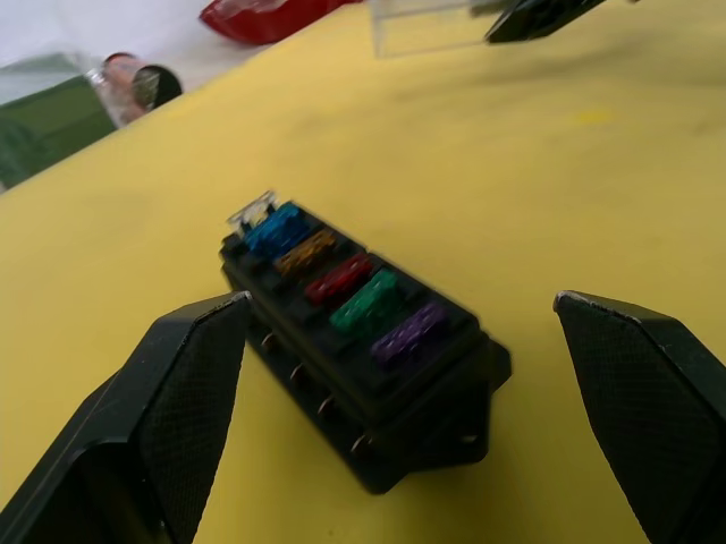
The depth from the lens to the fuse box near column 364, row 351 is 11.3 cm.
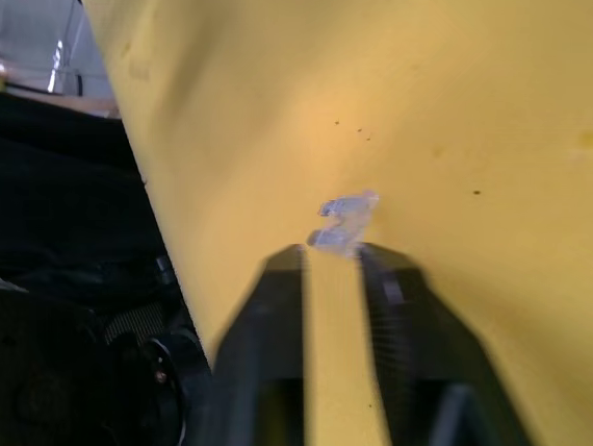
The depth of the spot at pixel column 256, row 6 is 14.9 cm.
